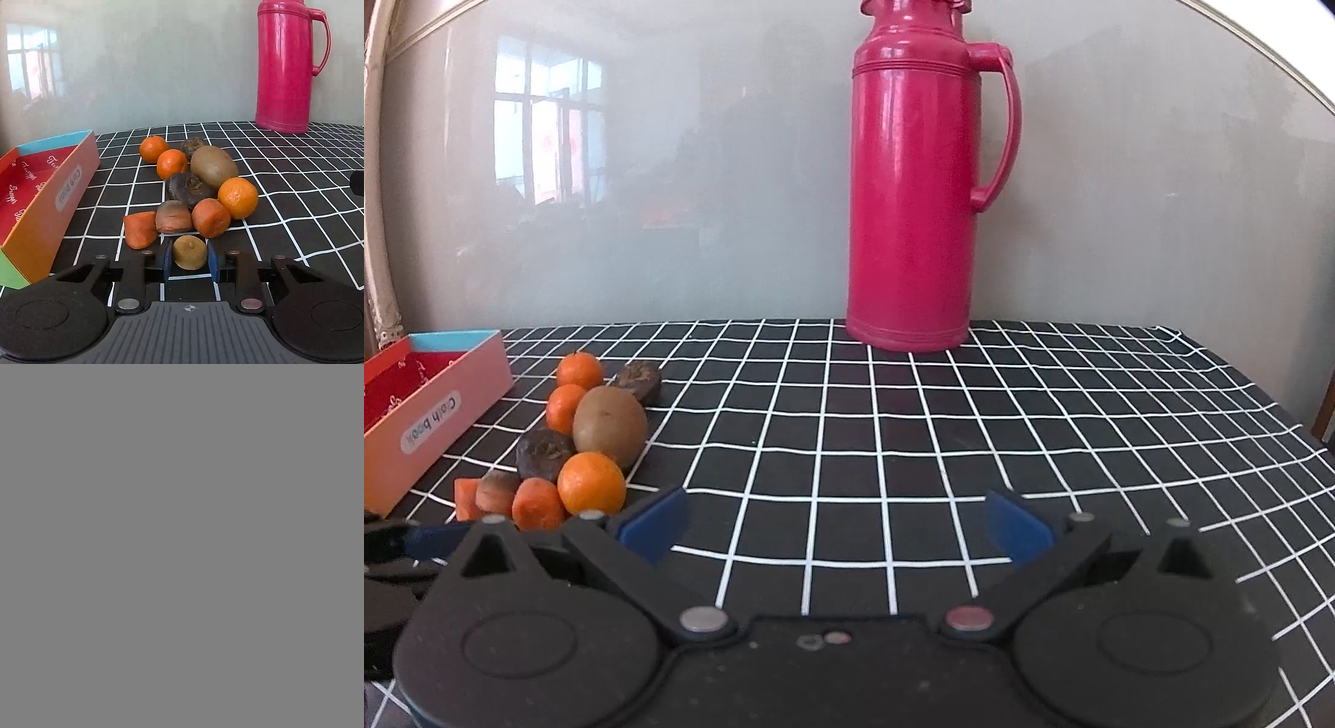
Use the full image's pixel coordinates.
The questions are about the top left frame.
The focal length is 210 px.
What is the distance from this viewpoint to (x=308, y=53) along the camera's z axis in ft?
1.073

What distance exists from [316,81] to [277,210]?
500 millimetres

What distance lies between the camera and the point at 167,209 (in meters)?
0.173

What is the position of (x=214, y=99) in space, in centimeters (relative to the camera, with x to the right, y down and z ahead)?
(7.8, -20.4, 48.7)

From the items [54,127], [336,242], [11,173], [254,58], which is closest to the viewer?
[336,242]

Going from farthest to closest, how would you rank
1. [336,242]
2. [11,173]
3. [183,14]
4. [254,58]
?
1. [254,58]
2. [183,14]
3. [11,173]
4. [336,242]

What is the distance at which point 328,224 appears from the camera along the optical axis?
6.99 inches

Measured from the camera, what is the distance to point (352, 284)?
114 mm

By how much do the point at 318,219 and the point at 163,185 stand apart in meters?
0.188

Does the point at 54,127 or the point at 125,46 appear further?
the point at 54,127

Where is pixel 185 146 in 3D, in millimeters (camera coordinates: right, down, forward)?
(6, -51, 302)

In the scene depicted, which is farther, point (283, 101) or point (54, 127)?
point (54, 127)

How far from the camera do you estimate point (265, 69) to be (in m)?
0.387

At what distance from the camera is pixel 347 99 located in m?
0.482

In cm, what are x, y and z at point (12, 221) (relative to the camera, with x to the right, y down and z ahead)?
(-22.2, 4.7, 20.3)

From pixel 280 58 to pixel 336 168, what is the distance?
25.5 cm

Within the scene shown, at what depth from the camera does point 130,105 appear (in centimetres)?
47.9

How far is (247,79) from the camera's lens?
46.4 centimetres

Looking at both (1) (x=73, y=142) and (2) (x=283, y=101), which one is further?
(2) (x=283, y=101)

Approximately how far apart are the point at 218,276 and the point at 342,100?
2.297 ft

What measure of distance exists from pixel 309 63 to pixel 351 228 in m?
0.368

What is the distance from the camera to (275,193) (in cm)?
23.0

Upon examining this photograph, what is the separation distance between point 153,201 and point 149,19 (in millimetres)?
429
